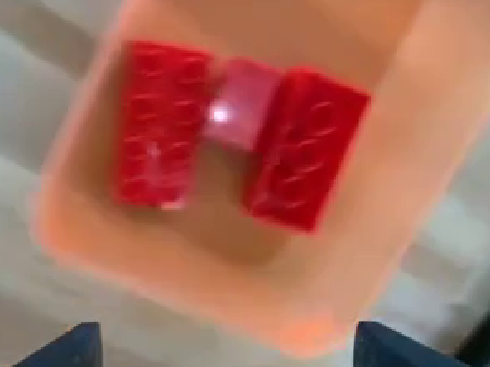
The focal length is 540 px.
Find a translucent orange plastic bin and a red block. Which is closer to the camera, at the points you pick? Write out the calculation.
Translucent orange plastic bin: pixel (417, 25), depth ~ 23.3 cm
Red block: pixel (318, 108), depth ~ 21.0 cm
Compare the depths: 21.0 < 23.3
Answer: red block
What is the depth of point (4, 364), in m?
0.257
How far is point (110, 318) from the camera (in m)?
0.259
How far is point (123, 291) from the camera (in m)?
0.255
